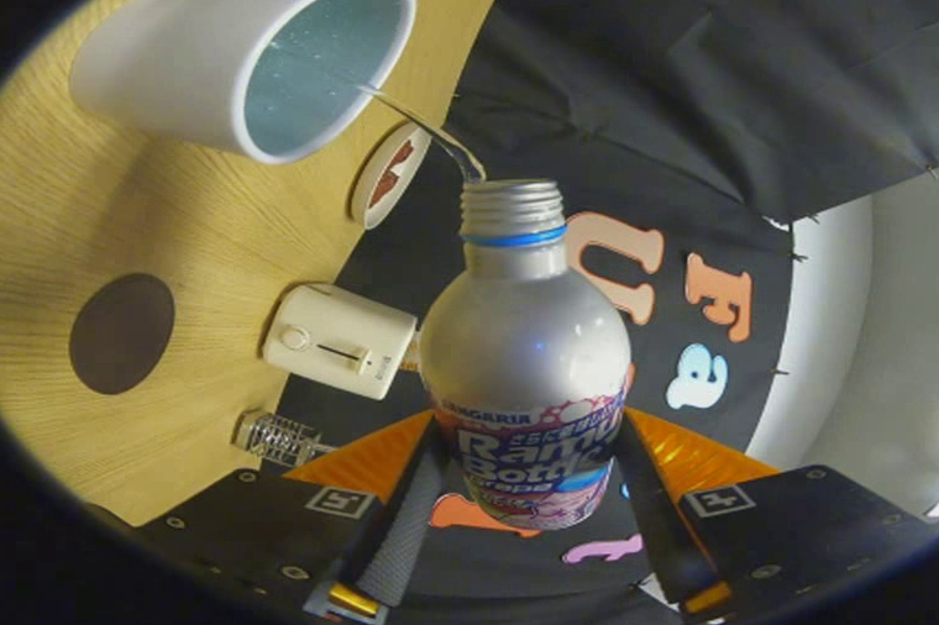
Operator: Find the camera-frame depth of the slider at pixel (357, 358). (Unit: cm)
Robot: The depth of the slider at pixel (357, 358) is 43.5 centimetres.
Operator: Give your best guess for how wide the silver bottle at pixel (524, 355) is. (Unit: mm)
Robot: From the image, the width of the silver bottle at pixel (524, 355) is estimated at 59 millimetres.
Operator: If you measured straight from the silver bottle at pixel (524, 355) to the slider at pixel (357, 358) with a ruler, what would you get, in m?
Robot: A straight line from the silver bottle at pixel (524, 355) to the slider at pixel (357, 358) would be 0.399 metres long.
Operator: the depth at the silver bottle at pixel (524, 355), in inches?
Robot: The camera sees the silver bottle at pixel (524, 355) at a depth of 3.9 inches.
